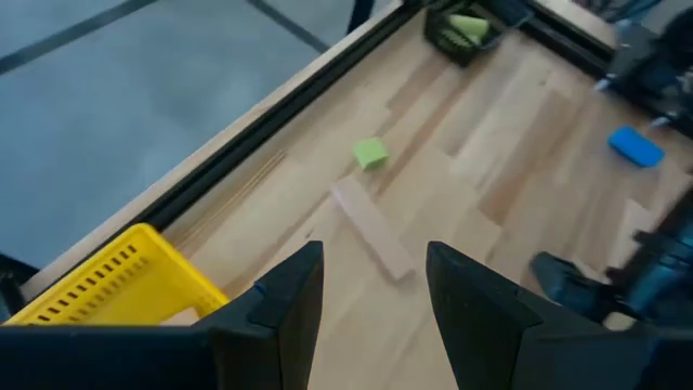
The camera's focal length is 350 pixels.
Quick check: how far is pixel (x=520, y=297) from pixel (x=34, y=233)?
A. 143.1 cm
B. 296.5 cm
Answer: A
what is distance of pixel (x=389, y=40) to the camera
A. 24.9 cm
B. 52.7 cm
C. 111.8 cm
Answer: B
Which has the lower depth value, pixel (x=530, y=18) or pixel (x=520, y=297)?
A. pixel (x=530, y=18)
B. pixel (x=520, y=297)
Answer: B
